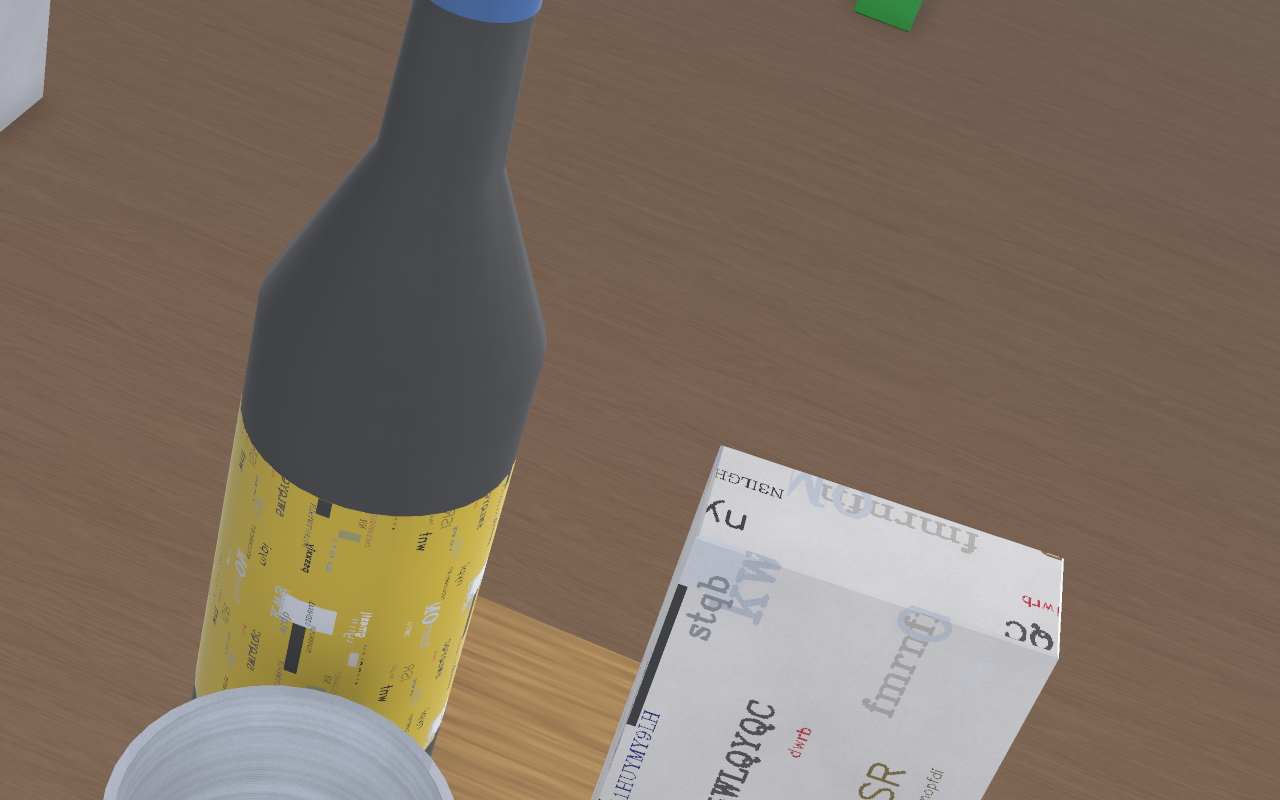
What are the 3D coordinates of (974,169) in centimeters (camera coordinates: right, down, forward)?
(44.8, -30.9, 272.9)

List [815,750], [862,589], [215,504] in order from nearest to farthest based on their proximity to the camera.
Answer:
1. [862,589]
2. [815,750]
3. [215,504]

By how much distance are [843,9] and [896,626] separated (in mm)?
2582

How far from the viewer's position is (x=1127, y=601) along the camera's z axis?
2119mm

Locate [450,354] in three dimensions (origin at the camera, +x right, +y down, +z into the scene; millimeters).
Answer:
(-47, -11, 502)

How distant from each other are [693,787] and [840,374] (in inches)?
69.53

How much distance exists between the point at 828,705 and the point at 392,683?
12.8 cm

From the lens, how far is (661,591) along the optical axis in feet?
6.415

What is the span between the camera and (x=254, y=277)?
7.111 ft

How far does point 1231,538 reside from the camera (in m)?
2.246

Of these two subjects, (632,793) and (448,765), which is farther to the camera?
(448,765)

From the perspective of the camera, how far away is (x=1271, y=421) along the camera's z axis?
2444mm

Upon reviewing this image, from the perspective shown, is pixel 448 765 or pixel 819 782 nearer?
pixel 819 782

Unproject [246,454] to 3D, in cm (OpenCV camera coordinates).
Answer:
(-10.4, 1.4, 53.9)

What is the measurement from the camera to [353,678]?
0.565 metres

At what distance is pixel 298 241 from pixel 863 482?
1680mm

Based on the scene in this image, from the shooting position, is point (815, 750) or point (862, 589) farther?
point (815, 750)

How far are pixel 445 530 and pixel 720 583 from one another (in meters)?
0.079

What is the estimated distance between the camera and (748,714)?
0.529m

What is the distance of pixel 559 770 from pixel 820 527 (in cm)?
20.1

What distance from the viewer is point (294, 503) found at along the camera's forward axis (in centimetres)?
52.9

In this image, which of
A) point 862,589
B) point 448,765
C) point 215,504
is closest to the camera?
point 862,589

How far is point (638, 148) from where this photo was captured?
2.558 m
